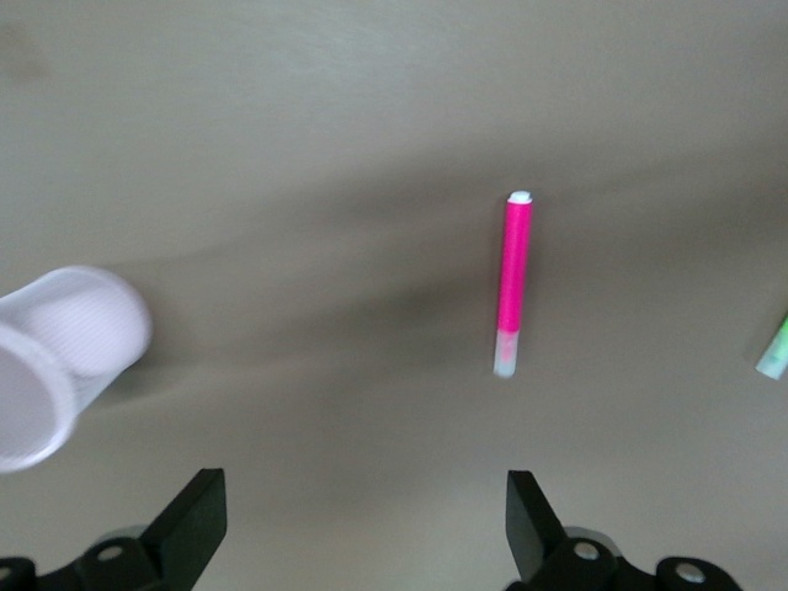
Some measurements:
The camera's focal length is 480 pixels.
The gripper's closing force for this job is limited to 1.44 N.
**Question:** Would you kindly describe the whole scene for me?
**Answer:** A pink marker lies on a plain greyish surface, with a white cup-like container on its side at the left and the end of a green and whitish object at the right edge. Two black gripper fingers reach in from the bottom, and soft shadows fall across the surface.

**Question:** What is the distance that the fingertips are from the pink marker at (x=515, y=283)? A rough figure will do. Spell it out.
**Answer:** one hundred ninety-seven millimetres

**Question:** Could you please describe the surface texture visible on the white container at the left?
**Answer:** It has a fine, mesh-like pattern on it.

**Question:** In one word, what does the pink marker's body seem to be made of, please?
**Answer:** Plastic

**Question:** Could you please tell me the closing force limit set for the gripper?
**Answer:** 1.44 N

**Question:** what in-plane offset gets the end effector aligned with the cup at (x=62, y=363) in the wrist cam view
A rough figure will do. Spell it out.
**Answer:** left by one hundred sixty-nine millimetres, up by twenty-one millimetres

